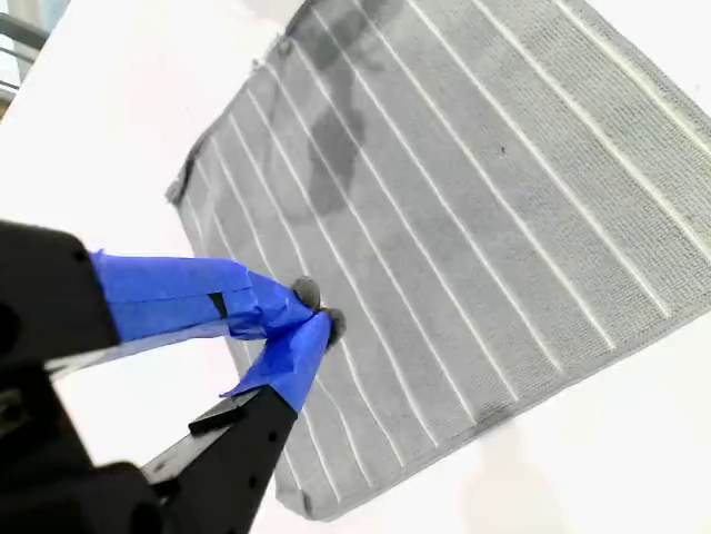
**How far do you reckon the spot at pixel 274,257 is from the spot at pixel 84,168 (centimetres)? Roughly is fine.**
35

**How much more depth does the spot at pixel 42,180 have than the spot at pixel 554,39 (centimetres)? Roughly is fine.**
40

**Of the two, the spot at pixel 84,168 and the spot at pixel 274,257, which is closest to the camera?**
spot at pixel 274,257

**Compute the depth of the spot at pixel 483,312 in camera coordinates. Give it in centimetres. Roughly is fine.**
26

**How much distance separates the camera from the spot at pixel 81,126 (centimetres)? Roughly is fine.**
60

**How much distance separates the camera from the spot at pixel 660,279 (centimetres)? Roughly is fine.**
22

**How long would a straight line from the spot at pixel 483,312 to the spot at pixel 554,39 be (centimetres)? Roughly is fine.**
14

